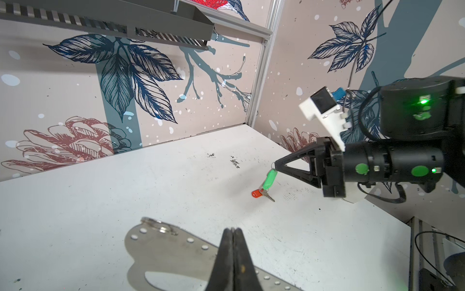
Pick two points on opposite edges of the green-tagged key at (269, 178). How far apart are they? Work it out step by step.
Physical span: about 4.4 cm
Endpoints: (265, 189), (274, 169)
Span in pixels = sqrt((274 - 265)^2 + (189 - 169)^2) = 22 px
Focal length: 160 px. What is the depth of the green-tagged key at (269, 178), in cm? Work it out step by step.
Depth = focal length * physical span / span in pixels = 160 * 4.4 / 22 = 32.0 cm
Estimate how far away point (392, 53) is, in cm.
47.9
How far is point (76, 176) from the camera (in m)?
0.425
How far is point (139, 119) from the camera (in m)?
0.566
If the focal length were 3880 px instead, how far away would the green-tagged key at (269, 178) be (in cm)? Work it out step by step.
Depth = focal length * physical span / span in pixels = 3880 * 4.4 / 22 = 776.0 cm
